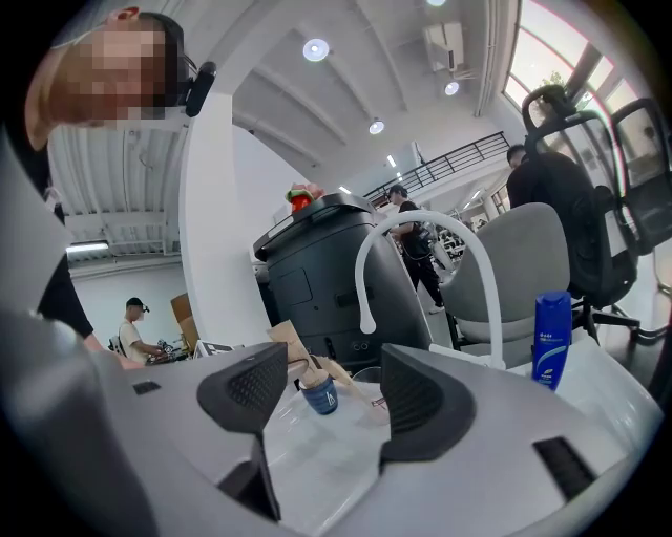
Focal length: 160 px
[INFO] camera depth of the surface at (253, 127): 329.4 cm
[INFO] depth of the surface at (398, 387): 6.9 cm
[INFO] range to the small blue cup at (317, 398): 28.7 cm
